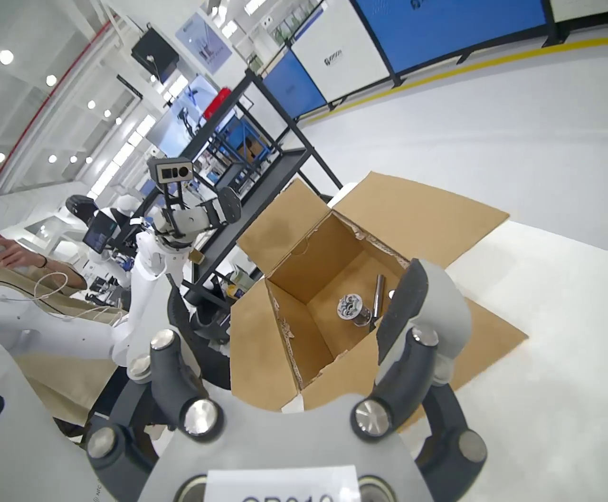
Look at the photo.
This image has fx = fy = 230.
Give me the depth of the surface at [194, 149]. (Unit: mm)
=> 789
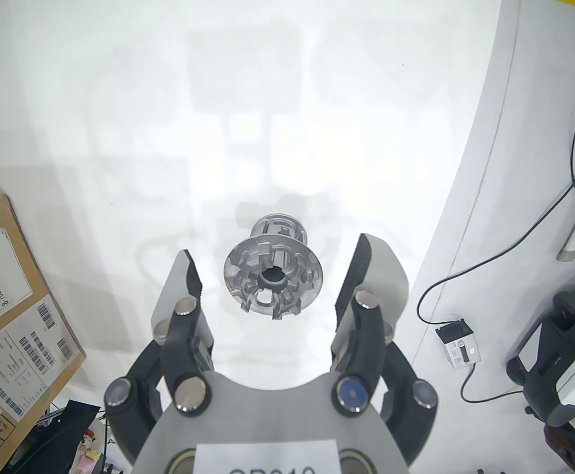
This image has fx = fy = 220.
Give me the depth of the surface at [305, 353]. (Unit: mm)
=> 237
